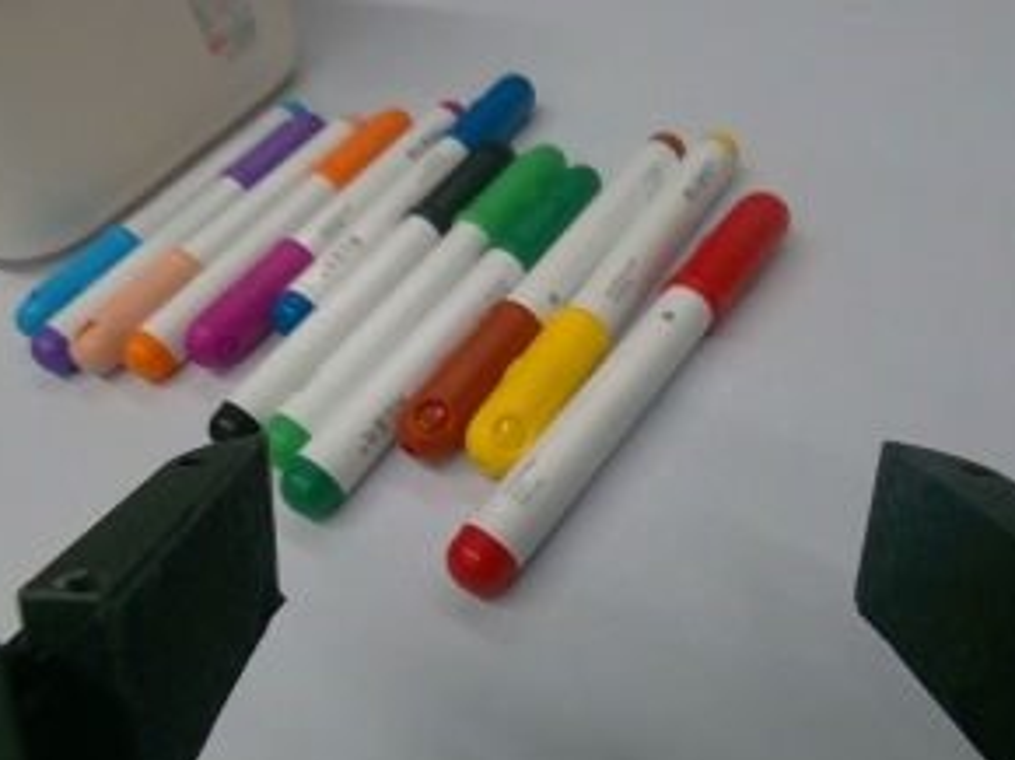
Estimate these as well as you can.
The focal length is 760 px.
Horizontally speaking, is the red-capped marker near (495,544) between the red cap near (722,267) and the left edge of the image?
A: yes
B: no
A
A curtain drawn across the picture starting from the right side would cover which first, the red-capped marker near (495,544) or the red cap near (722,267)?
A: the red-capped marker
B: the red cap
B
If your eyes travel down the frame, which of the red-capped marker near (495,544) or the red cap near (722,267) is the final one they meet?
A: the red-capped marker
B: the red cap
A
